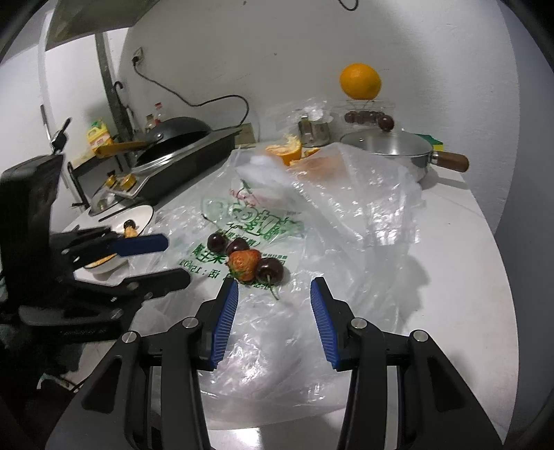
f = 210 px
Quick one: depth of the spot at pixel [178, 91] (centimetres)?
72.7cm.

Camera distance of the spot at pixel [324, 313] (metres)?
0.089m.

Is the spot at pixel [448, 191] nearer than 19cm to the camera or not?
No.

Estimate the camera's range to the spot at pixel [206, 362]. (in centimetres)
6.2cm.

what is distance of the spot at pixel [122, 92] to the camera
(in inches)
33.4in.

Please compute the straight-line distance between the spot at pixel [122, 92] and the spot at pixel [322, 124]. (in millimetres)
1231mm.

